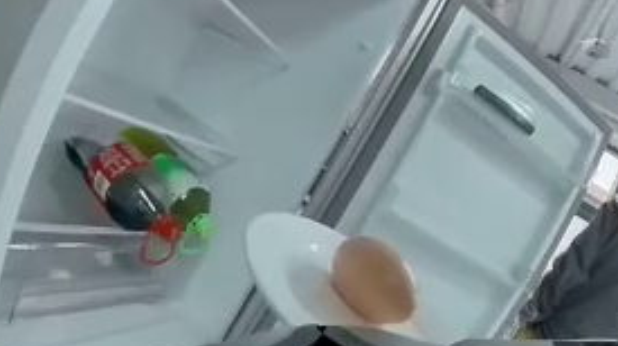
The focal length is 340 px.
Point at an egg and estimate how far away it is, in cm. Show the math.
Location: (376, 284)
Opposite edges: (339, 246), (409, 316)
Size in the image = √((409 − 339)² + (316 − 246)²) = 99 px
Actual size ≈ 5.5 cm
Depth = focal length × actual size ÷ size in the image = 340 × 5.5 ÷ 99 = 18.9 cm
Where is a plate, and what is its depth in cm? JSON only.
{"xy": [291, 252], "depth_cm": 18.6}
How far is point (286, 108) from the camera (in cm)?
60.9
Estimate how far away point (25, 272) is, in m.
0.326
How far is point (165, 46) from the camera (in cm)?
67.4
